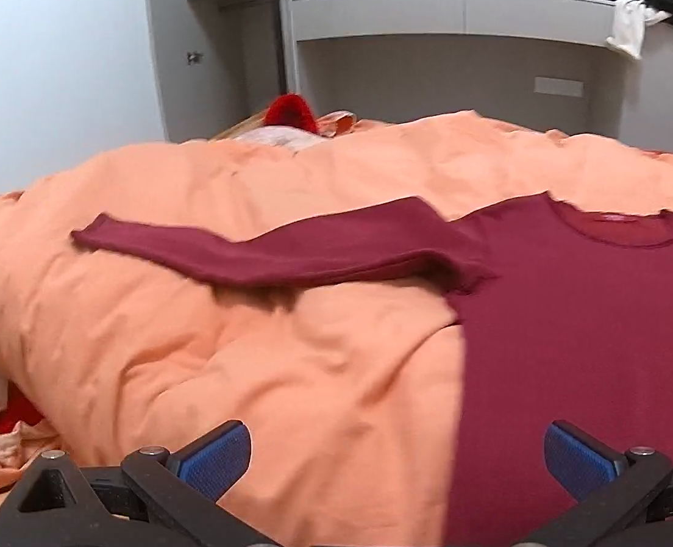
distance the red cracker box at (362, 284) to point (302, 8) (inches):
not found
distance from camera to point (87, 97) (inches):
55.0
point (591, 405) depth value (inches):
9.7
